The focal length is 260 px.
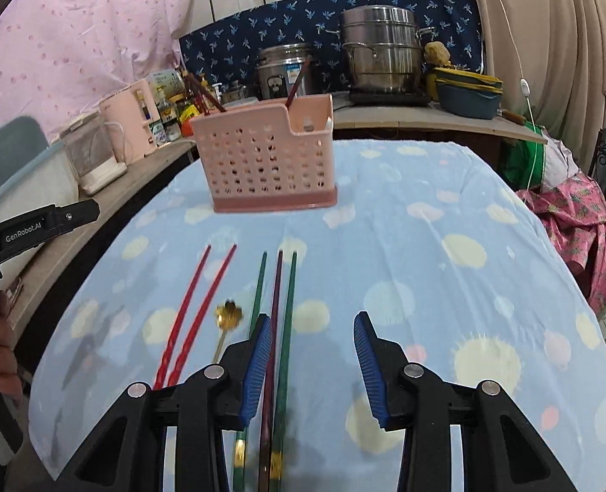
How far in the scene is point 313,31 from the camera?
898 mm

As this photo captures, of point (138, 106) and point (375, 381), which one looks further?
point (138, 106)

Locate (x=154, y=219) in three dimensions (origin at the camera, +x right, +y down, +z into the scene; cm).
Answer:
(-26.0, -4.8, 40.9)

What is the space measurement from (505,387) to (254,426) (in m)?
0.193

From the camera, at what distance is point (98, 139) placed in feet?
1.902

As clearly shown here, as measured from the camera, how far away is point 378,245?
278 millimetres

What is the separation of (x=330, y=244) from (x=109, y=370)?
28.3 centimetres

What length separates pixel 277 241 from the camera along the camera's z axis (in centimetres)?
31.1

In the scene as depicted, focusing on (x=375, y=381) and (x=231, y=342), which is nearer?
(x=375, y=381)

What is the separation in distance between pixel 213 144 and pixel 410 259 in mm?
280

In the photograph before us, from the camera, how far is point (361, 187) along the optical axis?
1.262ft

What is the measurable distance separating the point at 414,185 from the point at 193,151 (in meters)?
0.632

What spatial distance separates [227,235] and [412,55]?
2.723 ft

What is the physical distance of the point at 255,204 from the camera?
1.217 feet

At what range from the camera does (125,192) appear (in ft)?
1.500

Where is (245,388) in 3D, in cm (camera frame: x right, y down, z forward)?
(-1.8, 4.4, 7.2)

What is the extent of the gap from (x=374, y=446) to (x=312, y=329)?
0.110 m

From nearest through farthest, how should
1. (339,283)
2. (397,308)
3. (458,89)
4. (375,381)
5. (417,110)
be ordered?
1. (375,381)
2. (397,308)
3. (339,283)
4. (458,89)
5. (417,110)

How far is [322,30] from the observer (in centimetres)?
88.8

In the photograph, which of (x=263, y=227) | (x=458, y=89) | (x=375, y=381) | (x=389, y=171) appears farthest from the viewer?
(x=458, y=89)

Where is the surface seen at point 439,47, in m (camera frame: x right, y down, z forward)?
(0.493, -0.744, 0.672)

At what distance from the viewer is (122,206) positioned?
0.465 metres

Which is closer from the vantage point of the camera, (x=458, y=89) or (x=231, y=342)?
(x=231, y=342)
